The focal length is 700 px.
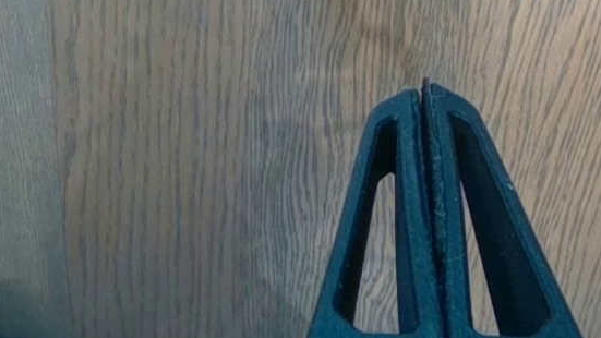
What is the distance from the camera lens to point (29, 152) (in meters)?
0.471

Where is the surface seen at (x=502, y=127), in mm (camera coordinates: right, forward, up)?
(124, 424, 26)

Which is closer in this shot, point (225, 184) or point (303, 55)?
point (303, 55)

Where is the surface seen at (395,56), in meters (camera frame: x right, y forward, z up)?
(0.056, 0.414, 0.068)

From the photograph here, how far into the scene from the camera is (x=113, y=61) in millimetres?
438

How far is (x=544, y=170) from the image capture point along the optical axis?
0.431 metres

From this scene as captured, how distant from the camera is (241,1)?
414mm

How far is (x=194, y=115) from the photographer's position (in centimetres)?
44.6

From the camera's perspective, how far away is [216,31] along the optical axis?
42.2 cm

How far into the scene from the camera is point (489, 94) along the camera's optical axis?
41.7 centimetres

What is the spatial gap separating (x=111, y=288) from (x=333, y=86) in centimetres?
21.7

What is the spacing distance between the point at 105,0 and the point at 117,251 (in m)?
0.172

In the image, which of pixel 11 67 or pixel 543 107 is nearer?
pixel 543 107

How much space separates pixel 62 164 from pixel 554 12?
32.6 cm

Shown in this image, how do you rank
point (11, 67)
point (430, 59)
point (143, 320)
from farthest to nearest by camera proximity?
point (143, 320) → point (11, 67) → point (430, 59)

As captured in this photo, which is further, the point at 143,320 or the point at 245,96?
the point at 143,320

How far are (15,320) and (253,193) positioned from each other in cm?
20.9

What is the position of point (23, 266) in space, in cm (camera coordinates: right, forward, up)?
(-19.4, 50.7, -6.8)

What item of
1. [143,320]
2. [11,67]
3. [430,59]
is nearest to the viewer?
[430,59]

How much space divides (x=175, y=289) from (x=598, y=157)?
298mm

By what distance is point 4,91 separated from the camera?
456 mm

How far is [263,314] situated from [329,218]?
9.0 cm

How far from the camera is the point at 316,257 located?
47.5cm
